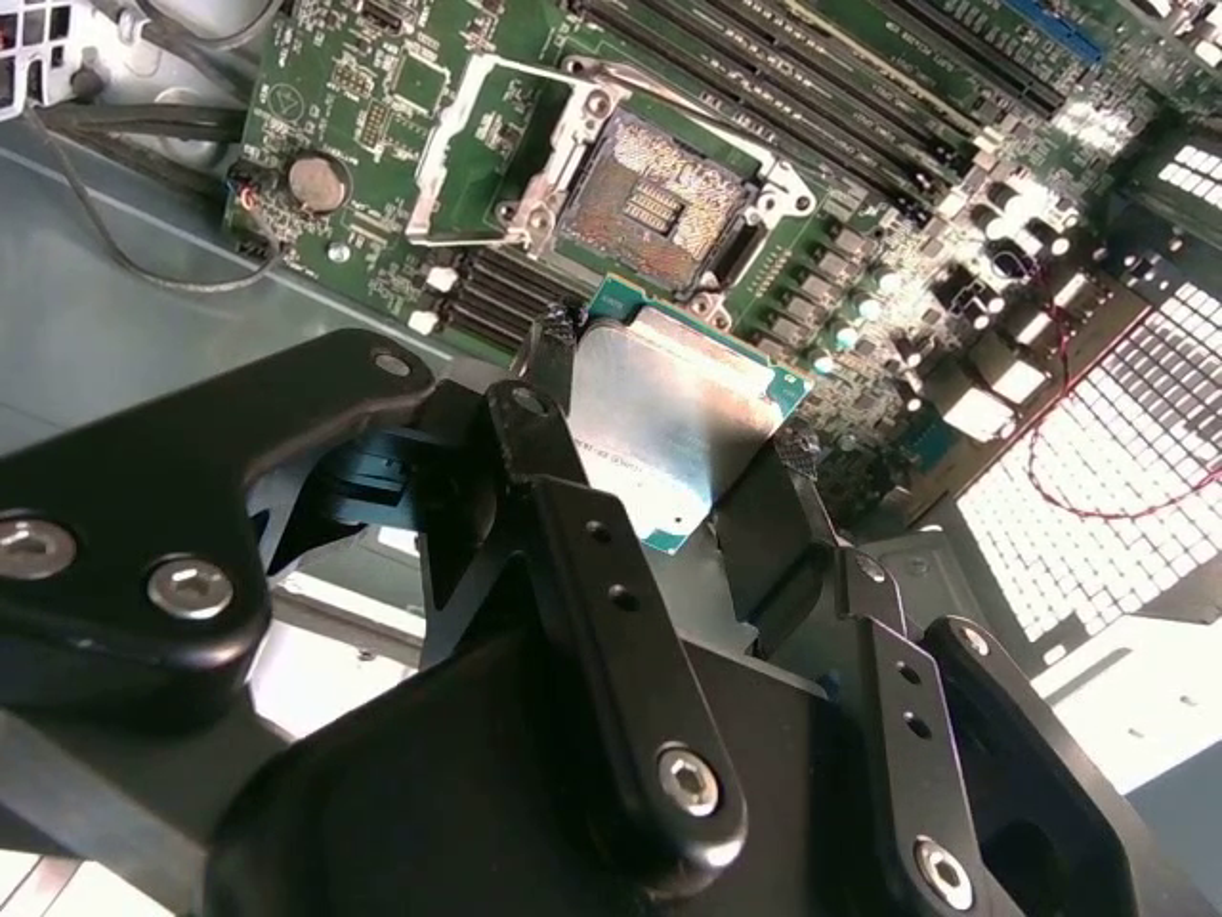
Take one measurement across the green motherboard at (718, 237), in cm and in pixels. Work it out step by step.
Real span: about 31.7 cm
Edge pixels: (241, 237), (1077, 237)
Span in pixels = 1077 - 241 = 836 px
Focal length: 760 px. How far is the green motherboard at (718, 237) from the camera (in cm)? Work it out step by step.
Depth = focal length * real span / span in pixels = 760 * 31.7 / 836 = 28.8 cm
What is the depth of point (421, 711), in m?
0.068
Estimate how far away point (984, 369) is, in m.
0.299
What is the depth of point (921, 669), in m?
0.097
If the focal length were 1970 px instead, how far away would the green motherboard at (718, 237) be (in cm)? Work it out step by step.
Depth = focal length * real span / span in pixels = 1970 * 31.7 / 836 = 74.7 cm
